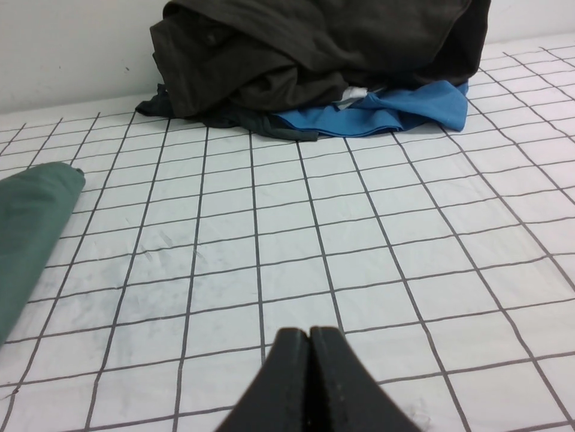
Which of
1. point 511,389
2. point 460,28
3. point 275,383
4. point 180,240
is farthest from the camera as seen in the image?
point 460,28

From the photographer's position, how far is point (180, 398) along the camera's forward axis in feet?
1.045

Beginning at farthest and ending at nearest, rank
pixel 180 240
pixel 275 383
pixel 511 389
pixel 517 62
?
pixel 517 62
pixel 180 240
pixel 511 389
pixel 275 383

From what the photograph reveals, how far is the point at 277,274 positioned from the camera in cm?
40.3

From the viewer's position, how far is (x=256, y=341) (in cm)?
34.9

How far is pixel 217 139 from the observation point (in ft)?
2.031

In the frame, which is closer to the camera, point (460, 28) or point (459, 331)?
point (459, 331)

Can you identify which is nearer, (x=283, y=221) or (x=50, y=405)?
(x=50, y=405)

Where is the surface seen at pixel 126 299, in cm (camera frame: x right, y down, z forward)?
(-11.8, 6.1, 39.8)

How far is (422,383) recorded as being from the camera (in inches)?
12.03

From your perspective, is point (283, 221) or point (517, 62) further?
point (517, 62)

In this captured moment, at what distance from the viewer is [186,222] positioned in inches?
18.79

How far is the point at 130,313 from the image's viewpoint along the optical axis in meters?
0.385

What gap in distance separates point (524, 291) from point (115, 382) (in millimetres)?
267

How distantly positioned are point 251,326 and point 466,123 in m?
0.348

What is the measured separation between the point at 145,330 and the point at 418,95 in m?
0.387

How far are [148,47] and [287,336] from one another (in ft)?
2.408

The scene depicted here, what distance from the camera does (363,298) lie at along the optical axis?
0.370 meters

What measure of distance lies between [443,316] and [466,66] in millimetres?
364

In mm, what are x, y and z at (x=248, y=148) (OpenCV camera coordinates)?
(-42, -73, 589)

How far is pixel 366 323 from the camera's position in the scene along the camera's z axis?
35.0cm

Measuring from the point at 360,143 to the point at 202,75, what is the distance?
205 mm

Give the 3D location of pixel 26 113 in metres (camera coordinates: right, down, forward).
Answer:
(-0.375, -0.147, 0.790)
